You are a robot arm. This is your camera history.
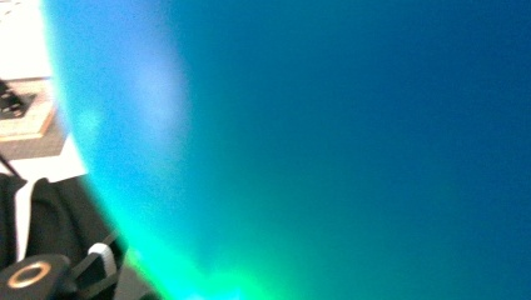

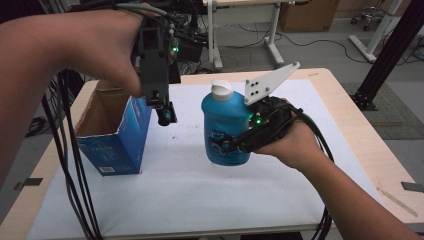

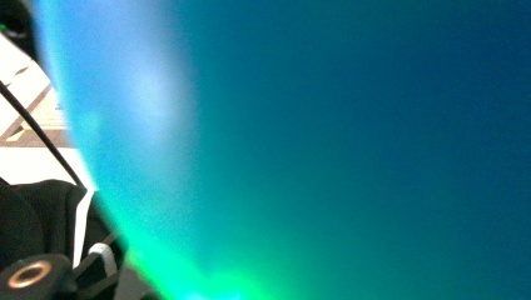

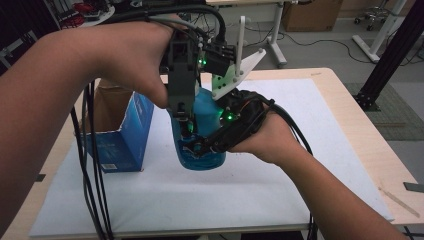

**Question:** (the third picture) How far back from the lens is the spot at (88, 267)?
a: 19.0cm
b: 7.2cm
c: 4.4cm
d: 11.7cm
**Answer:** b

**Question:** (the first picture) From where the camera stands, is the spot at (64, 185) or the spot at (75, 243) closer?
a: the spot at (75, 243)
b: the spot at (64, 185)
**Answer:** a

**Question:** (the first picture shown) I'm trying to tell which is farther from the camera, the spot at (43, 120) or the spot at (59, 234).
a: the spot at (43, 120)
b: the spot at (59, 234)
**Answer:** a

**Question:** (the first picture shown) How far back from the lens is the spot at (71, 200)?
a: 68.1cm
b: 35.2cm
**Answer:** b

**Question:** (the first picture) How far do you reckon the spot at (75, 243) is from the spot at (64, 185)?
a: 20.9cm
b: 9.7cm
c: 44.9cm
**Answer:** b

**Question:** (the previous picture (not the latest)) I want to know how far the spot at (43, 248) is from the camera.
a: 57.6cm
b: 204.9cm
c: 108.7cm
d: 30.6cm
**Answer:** d

